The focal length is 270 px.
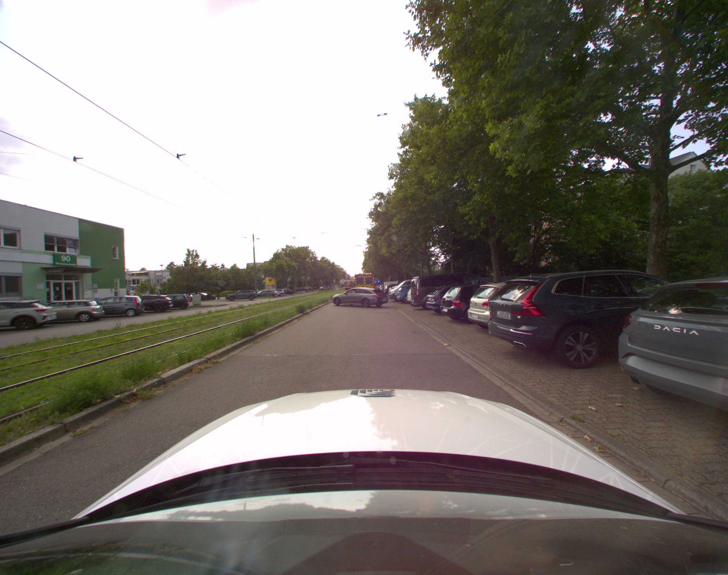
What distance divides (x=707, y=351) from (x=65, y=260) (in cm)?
4055

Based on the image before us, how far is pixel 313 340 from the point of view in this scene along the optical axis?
25.4ft

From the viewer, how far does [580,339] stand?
464 centimetres

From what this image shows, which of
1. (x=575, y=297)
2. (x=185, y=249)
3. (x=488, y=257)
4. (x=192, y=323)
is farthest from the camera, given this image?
(x=185, y=249)

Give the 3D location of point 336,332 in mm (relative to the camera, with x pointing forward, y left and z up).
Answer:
(9083, 1074, -1525)

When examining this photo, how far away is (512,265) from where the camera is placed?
87.6 ft

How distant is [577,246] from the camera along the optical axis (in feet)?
76.6

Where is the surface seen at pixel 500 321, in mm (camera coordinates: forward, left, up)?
(5648, -2713, -722)

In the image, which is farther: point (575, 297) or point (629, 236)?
point (629, 236)

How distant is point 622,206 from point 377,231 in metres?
14.4

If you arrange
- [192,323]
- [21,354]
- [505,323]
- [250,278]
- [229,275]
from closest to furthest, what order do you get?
[505,323]
[21,354]
[192,323]
[229,275]
[250,278]

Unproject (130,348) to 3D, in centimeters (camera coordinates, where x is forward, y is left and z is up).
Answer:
(741, 650, -168)

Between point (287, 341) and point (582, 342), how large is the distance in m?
6.60

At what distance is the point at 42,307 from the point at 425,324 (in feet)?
66.7

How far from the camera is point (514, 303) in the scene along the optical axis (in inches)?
199

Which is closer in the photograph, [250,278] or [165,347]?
[165,347]

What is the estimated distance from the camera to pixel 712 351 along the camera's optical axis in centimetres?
250

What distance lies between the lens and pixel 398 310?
693 inches

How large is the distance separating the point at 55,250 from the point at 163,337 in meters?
34.0

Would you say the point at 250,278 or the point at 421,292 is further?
the point at 250,278

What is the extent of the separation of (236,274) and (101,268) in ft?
88.0

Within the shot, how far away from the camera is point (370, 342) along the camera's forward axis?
744 cm

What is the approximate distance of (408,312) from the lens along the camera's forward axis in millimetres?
15685
